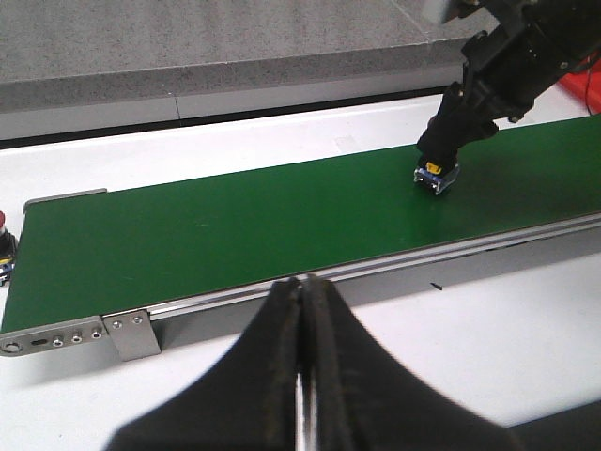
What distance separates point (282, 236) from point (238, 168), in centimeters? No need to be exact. approx. 20 cm
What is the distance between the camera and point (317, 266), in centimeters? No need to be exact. approx. 41 cm
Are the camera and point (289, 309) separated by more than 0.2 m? no
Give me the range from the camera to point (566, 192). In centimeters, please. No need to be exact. approx. 48 cm
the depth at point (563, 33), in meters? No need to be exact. approx. 0.32 m
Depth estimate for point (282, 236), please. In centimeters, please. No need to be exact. approx. 43 cm
